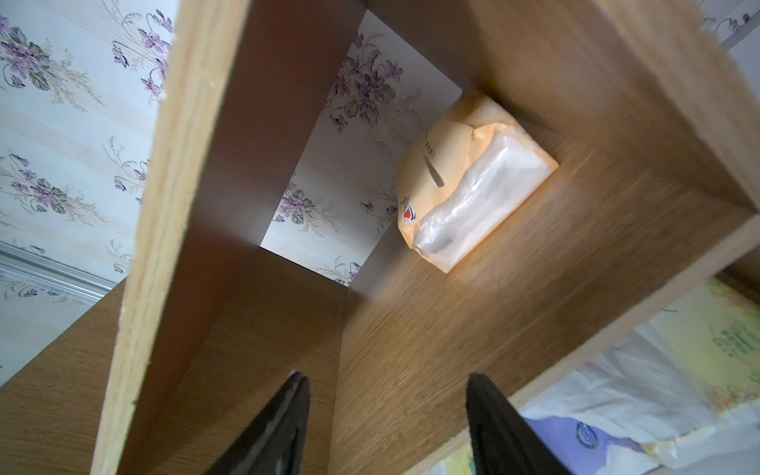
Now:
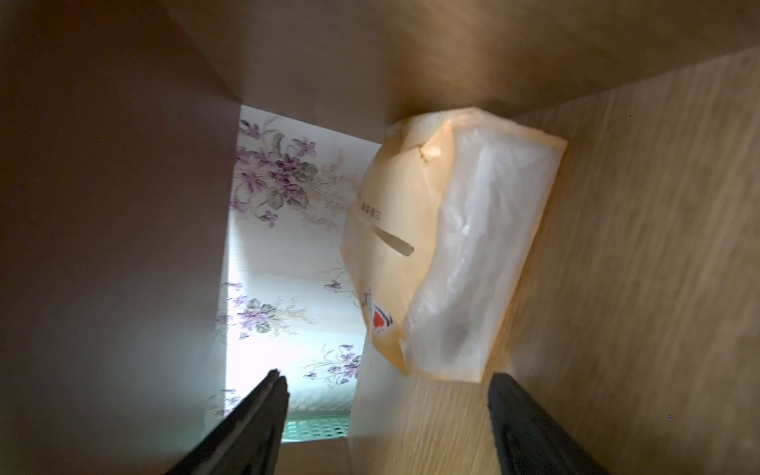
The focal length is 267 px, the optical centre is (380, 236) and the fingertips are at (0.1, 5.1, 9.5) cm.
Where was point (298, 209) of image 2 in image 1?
[366, 125]
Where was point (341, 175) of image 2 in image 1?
[412, 108]
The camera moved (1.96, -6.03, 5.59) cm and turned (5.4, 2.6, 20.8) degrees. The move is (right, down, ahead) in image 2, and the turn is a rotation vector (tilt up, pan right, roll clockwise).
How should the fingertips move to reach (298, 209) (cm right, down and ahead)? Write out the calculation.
In image 1: (366, 125)
Lens distortion: small, but non-square pixels can throw off triangulation
Depth ≈ 32.6 cm
Right of the camera ≈ -10.0 cm
Down from the camera ≈ -3.1 cm
Offset = (right, down, depth) - fingertips = (-10.0, -3.1, 32.6) - (0.1, 5.1, 9.5) = (-10.1, -8.2, 23.1) cm
If I closed now, would that point be between the fingertips? no
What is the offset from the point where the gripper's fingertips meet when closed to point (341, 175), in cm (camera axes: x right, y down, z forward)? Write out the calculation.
In image 1: (412, 108)
Lens distortion: small, but non-square pixels can throw off triangulation
Depth ≈ 31.4 cm
Right of the camera ≈ -4.7 cm
Down from the camera ≈ -6.7 cm
Offset = (right, down, depth) - fingertips = (-4.7, -6.7, 31.4) - (0.1, 5.1, 9.5) = (-4.8, -11.8, 21.9) cm
If I closed now, would that point be between the fingertips? no
